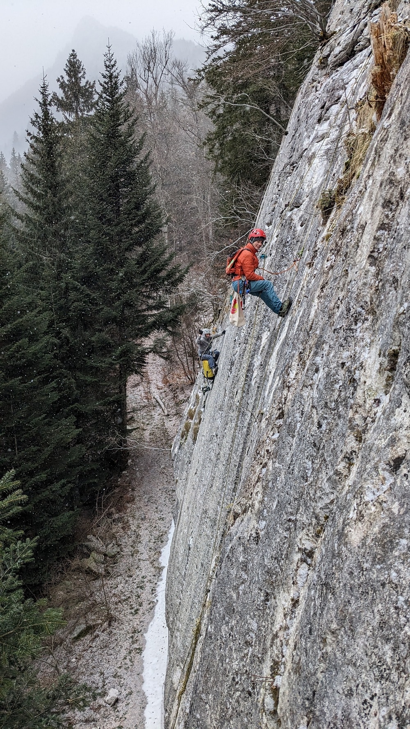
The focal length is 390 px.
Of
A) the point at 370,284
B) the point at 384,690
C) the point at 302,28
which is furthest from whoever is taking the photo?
the point at 302,28

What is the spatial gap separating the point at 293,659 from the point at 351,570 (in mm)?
1326

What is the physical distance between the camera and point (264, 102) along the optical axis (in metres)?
14.4

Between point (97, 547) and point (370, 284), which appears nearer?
point (370, 284)

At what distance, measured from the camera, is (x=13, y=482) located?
6.19 meters

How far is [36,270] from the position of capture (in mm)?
17547

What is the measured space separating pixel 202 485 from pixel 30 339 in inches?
366

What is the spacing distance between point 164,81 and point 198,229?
16404 mm

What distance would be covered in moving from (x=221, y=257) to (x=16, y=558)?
16198 millimetres

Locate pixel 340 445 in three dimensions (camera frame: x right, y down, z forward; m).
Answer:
(1.18, 0.70, 3.37)

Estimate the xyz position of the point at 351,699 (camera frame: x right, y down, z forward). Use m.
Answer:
(0.97, 2.22, 2.57)

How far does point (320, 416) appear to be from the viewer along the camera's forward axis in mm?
3748

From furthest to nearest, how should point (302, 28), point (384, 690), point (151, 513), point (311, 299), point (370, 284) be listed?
1. point (151, 513)
2. point (302, 28)
3. point (311, 299)
4. point (370, 284)
5. point (384, 690)

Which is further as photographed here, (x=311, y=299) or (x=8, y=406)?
(x=8, y=406)

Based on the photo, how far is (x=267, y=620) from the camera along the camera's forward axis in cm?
401

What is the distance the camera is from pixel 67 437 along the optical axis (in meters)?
14.3

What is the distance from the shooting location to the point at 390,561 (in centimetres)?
246

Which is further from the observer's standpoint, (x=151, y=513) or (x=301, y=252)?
(x=151, y=513)

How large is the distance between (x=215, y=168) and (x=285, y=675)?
639 inches

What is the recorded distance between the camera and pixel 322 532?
3.47 meters

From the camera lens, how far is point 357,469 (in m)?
3.08

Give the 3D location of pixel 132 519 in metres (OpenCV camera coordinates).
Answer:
(-3.08, 6.57, 16.42)

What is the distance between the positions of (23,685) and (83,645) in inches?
202
